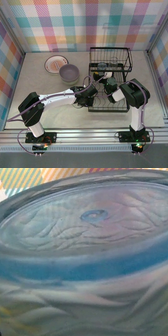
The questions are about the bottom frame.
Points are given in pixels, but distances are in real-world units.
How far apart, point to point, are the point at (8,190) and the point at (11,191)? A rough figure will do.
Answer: 5mm
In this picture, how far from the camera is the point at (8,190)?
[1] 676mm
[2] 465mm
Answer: 2
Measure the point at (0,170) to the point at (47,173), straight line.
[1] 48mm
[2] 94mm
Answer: 2
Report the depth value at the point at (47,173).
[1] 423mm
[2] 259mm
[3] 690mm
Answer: 1
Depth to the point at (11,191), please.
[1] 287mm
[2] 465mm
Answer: 2
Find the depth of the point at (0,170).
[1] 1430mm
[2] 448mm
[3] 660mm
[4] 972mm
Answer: 2
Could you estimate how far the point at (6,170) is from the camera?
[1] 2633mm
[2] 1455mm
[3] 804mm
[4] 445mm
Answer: 4
